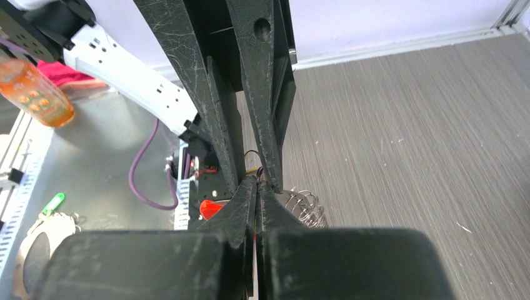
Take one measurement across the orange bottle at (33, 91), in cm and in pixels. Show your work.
Actual size ≈ 8.6 cm
Edges: (20, 107), (46, 77)
Apparent size = √((46 − 20)² + (107 − 77)²) = 40 px
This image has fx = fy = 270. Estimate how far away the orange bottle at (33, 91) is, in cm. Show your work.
Distance from the camera = focal length × actual size / apparent size = 270 × 8.6 / 40 = 58.0 cm
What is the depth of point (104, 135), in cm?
64.7
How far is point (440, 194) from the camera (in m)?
0.477
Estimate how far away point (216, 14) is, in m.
0.136
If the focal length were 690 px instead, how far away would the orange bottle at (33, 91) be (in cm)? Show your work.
Distance from the camera = focal length × actual size / apparent size = 690 × 8.6 / 40 = 148.3 cm
